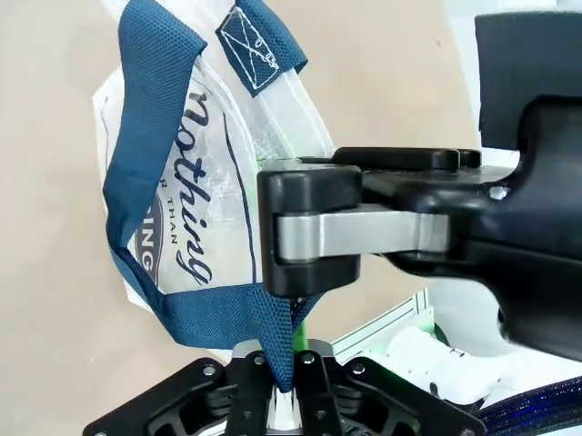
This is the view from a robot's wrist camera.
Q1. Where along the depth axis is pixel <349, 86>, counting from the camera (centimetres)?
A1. approximately 48.6 centimeters

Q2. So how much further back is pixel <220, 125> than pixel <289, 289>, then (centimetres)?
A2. approximately 4.0 centimeters

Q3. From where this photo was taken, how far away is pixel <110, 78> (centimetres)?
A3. approximately 31.5 centimeters

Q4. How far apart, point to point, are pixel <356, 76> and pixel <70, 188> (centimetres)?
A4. approximately 44.5 centimeters

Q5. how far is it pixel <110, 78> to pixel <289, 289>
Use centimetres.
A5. approximately 36.7 centimeters

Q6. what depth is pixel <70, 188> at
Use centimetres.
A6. approximately 30.6 centimeters

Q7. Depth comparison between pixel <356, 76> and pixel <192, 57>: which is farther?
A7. pixel <356, 76>

